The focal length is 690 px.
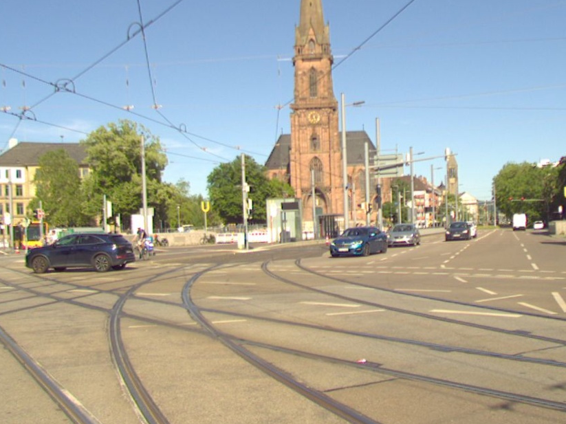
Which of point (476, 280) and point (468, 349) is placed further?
point (476, 280)

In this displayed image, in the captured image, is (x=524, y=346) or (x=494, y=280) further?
(x=494, y=280)

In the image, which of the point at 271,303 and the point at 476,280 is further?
the point at 476,280

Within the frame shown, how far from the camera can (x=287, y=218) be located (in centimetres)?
6665

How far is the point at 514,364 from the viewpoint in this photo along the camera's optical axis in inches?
298

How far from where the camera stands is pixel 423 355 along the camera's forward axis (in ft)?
27.1

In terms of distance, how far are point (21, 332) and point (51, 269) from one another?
1746 centimetres

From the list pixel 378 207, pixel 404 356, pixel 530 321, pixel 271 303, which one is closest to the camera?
pixel 404 356

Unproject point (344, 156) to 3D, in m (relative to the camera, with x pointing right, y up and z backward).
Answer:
(3.66, 3.17, -40.70)

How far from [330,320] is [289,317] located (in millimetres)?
811

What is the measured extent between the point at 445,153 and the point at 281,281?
87.9 ft

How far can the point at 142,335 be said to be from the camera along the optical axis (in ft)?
36.2

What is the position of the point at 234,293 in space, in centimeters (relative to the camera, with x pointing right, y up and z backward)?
(-127, -208, -1801)

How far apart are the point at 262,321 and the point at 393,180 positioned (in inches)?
1420

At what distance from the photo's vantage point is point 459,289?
1668 centimetres

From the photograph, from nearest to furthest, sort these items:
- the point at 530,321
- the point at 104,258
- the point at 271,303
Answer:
the point at 530,321
the point at 271,303
the point at 104,258

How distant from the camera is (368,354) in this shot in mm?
8552

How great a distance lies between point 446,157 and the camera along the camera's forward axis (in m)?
46.0

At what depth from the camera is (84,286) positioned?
22.8 metres

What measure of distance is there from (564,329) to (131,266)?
69.8 ft

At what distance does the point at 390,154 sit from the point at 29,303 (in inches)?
1303

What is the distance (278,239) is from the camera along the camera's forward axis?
65.8 meters

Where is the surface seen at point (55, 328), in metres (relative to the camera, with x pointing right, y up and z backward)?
(-3.97, -1.98, -11.99)
